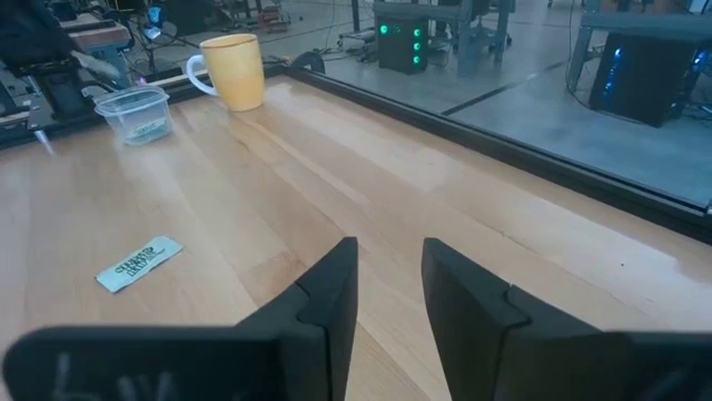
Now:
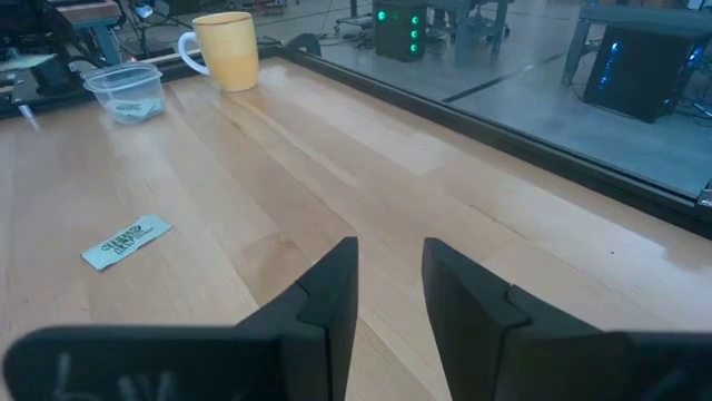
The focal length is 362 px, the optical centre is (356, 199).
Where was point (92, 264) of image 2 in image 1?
[106, 286]
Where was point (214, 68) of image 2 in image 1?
[221, 89]
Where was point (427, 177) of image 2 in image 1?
[434, 192]
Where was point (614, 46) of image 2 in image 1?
[617, 52]
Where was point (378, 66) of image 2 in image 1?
[382, 79]
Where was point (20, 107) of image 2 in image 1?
[36, 132]
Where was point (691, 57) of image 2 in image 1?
[696, 61]
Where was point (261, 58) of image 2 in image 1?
[267, 77]
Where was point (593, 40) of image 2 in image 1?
[596, 47]
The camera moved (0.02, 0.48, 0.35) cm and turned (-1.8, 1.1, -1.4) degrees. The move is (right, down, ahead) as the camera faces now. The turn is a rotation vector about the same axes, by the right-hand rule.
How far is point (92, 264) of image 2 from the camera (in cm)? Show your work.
Match in image 1: (106, 286)
Lens distortion: small
Corrected for the turn = (106, 286) rotated by (1.8, -1.1, 1.4) degrees = (95, 269)
Parallax in y = 269 - 264 = 5 px, too small to triangulate
Estimated depth: about 28.2 cm
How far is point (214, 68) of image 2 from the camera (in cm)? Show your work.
Match in image 1: (221, 89)
Lens distortion: small
Corrected for the turn = (221, 89) rotated by (1.8, -1.1, 1.4) degrees = (215, 72)
Parallax in y = 72 - 68 = 4 px, too small to triangulate
Estimated depth: about 54.5 cm
